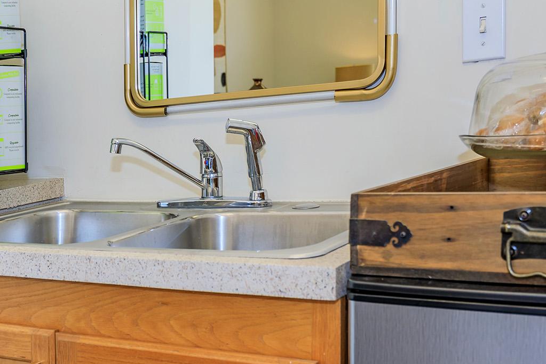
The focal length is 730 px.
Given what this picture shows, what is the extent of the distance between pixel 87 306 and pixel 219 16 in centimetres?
84

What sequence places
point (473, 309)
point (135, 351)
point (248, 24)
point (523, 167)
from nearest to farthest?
point (473, 309), point (135, 351), point (523, 167), point (248, 24)

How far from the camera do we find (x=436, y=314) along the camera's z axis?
90 centimetres

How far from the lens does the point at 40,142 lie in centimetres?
192

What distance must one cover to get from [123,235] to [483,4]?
794 millimetres

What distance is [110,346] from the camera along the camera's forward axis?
3.57 feet

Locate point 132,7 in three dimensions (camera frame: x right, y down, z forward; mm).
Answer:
(-348, -427, 1786)

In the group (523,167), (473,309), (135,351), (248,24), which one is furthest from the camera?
(248,24)

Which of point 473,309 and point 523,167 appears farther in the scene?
point 523,167

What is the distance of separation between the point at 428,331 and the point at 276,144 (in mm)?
812

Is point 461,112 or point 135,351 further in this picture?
point 461,112

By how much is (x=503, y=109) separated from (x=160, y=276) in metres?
0.61

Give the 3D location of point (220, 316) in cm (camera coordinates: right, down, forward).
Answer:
(-8, 19, 103)

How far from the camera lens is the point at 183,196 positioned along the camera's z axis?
1.77m

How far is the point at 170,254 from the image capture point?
1076 millimetres

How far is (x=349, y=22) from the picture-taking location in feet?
5.16

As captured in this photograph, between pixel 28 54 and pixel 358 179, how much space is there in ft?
3.21

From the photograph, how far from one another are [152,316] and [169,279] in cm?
7

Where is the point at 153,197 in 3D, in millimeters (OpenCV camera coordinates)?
(-296, 39, 1791)

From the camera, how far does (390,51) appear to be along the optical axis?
1520mm

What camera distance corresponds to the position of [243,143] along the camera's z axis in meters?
1.68

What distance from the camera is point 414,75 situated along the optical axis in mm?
1518
